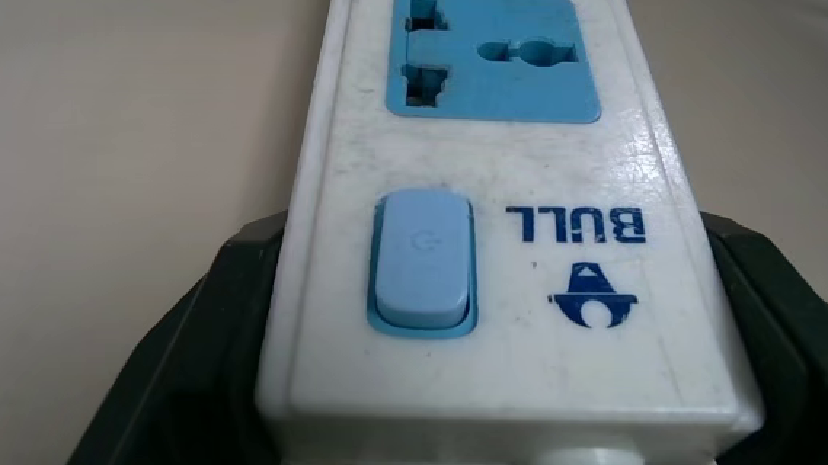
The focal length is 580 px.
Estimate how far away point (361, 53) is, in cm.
9.7
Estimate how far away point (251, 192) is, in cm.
11.3
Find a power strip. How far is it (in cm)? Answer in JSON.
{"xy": [501, 311], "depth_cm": 6.8}
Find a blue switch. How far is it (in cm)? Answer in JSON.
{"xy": [424, 292], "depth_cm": 6.6}
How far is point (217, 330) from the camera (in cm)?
6.4
